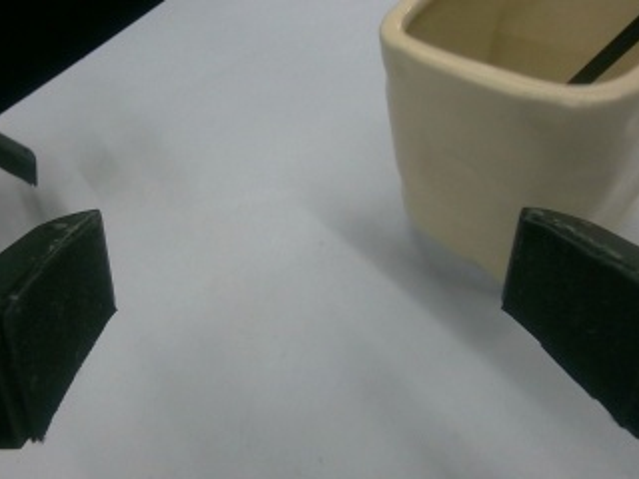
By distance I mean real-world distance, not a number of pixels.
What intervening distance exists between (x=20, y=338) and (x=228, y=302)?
0.172 metres

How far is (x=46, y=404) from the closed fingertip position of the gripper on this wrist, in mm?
66

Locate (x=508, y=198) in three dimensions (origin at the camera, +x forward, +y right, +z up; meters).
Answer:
(0.151, 0.062, 0.014)

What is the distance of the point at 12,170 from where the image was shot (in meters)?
0.261

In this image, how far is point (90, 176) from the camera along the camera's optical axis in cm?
32.0

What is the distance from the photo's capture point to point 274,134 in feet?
0.970

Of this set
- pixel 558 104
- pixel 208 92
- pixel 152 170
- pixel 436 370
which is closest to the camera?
pixel 558 104

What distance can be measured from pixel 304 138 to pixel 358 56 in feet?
0.279

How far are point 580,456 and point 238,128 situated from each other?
0.262 meters

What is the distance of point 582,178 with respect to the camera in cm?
13.1

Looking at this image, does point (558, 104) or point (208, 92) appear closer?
point (558, 104)

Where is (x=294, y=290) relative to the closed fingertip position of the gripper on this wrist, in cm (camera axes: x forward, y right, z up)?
(11.2, -1.1, -2.0)

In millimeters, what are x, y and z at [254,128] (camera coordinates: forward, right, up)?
(304, -47, 78)

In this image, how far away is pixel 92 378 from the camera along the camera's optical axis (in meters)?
0.221

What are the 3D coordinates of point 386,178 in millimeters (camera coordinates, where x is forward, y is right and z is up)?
(251, 37, 35)

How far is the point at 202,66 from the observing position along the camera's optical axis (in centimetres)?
36.6

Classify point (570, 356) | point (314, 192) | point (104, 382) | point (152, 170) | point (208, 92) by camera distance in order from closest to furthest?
1. point (570, 356)
2. point (104, 382)
3. point (314, 192)
4. point (152, 170)
5. point (208, 92)

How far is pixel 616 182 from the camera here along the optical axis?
0.138 metres

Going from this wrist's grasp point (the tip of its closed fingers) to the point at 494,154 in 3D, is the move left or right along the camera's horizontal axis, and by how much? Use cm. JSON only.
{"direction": "right", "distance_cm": 5.6}

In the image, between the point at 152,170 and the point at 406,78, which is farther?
the point at 152,170

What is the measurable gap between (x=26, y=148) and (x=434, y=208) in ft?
0.811

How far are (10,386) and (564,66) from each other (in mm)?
211

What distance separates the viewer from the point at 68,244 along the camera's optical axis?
7.2 cm

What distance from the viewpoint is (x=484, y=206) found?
163 mm

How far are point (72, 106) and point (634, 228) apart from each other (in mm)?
425

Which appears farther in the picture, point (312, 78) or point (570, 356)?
point (312, 78)

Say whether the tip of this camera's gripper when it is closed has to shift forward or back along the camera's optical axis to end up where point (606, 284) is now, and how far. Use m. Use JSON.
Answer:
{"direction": "back", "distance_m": 0.039}
